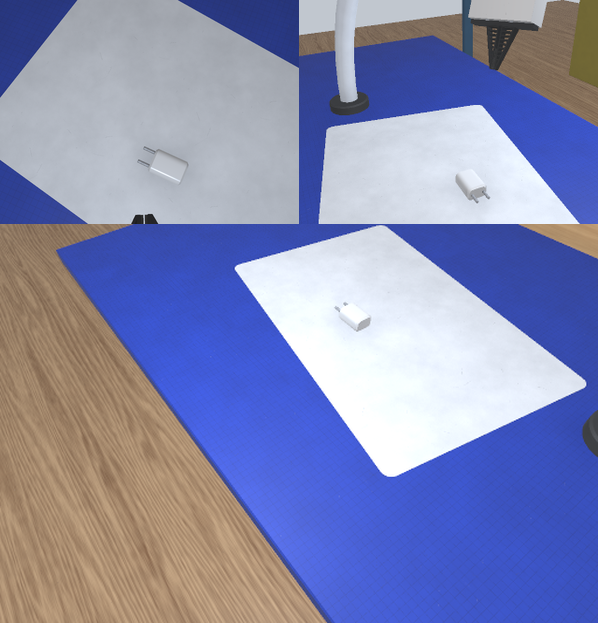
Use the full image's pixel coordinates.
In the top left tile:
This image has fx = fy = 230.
| the spot at (259, 117) depth value | 0.330 m |
| the spot at (51, 126) to the plug @ (166, 166) straight line | 0.174 m |
| distance camera to the plug @ (166, 166) | 0.298 m |
| the spot at (51, 126) z distance from camera | 0.335 m |
| camera-to-spot at (293, 165) distance | 0.317 m |
| distance camera to the spot at (59, 166) | 0.325 m |
| the spot at (266, 166) range from camera | 0.317 m |
| the spot at (73, 121) distance to camera | 0.336 m |
